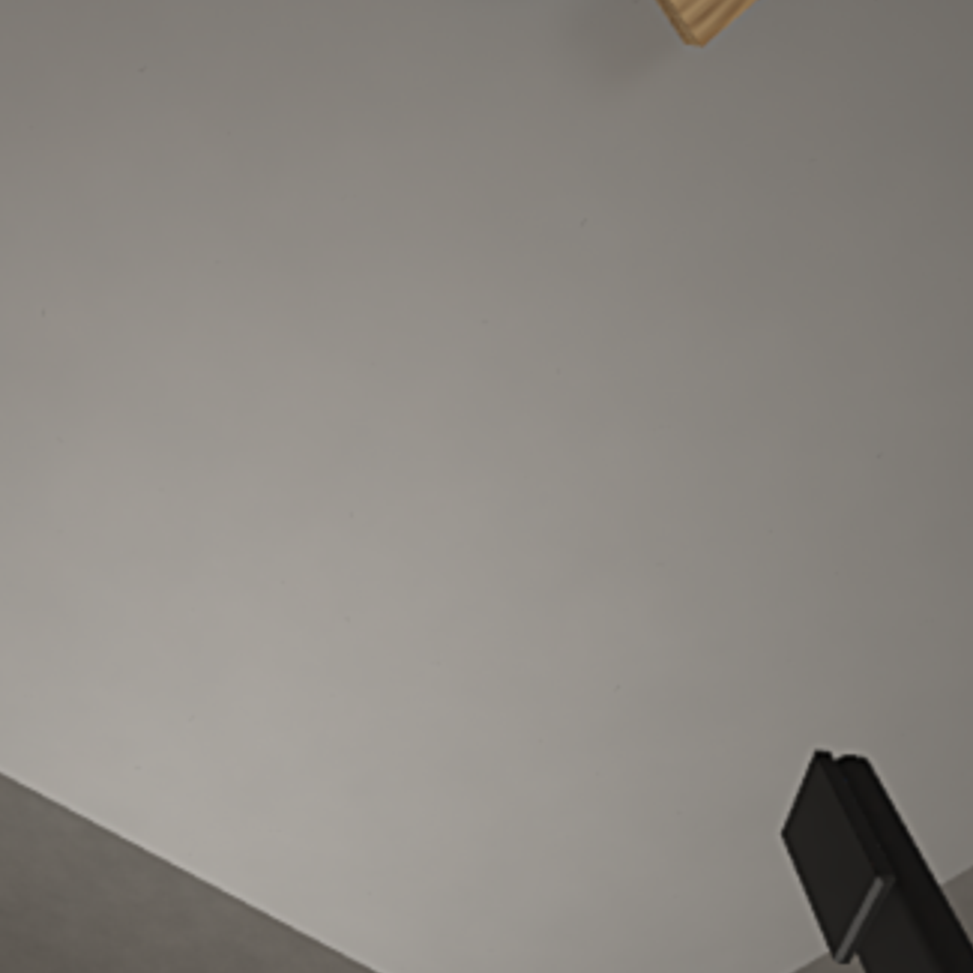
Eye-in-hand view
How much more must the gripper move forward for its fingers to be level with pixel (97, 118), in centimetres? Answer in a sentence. The approach-axis offset between the TCP and pixel (97, 118) is 29.3 centimetres.
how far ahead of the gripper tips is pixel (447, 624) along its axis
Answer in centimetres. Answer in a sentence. Moving straight along its axis, the tool tip reaches the level of pixel (447, 624) after 26.5 centimetres.
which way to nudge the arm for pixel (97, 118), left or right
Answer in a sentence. To line up with pixel (97, 118), the gripper must shift left.
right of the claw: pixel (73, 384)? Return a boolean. False
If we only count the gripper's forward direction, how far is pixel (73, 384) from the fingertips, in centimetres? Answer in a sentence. In the gripper's forward direction, the gap from the tips to pixel (73, 384) measures 28.8 centimetres.
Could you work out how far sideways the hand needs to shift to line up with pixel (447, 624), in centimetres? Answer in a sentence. Seen from the wrist camera, pixel (447, 624) is offset from the fingertips by 2.9 centimetres right.
